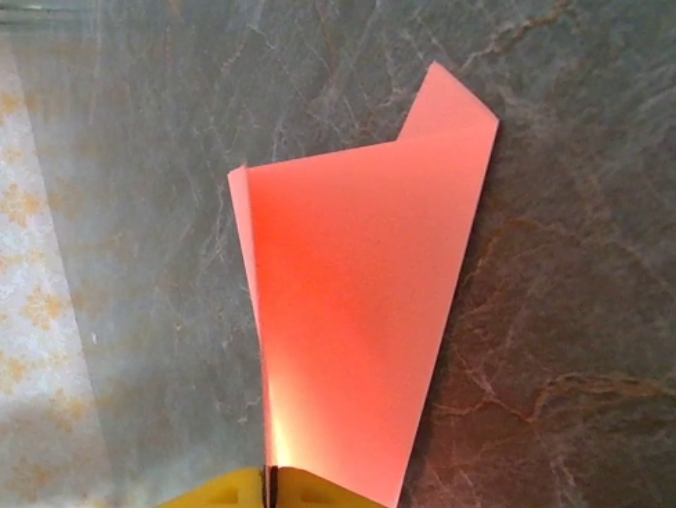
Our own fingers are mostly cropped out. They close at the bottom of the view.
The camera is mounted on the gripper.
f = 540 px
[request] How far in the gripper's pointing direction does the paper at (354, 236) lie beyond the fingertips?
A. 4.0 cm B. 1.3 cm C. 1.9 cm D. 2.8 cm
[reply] A.
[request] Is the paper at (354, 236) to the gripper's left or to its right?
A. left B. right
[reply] B.
